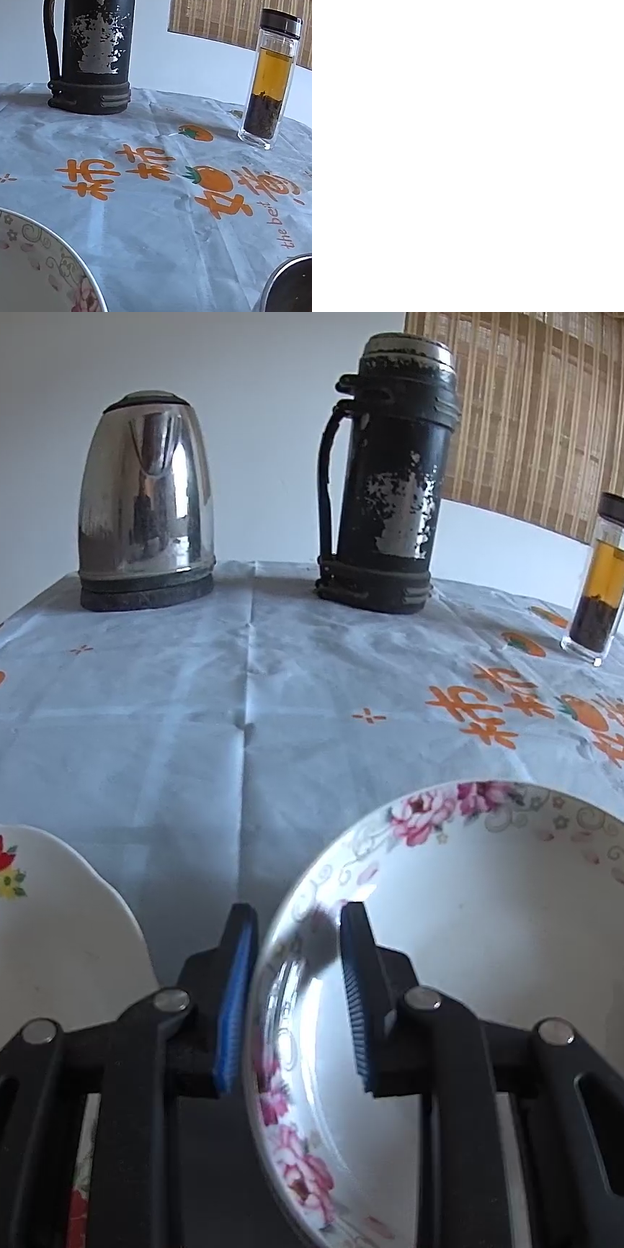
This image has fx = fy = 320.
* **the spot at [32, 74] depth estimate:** 1684 mm
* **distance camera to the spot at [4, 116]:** 445 mm
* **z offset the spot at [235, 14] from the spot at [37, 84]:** 1044 mm
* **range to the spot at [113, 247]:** 216 mm
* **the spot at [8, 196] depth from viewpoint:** 251 mm
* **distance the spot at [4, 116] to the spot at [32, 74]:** 1381 mm
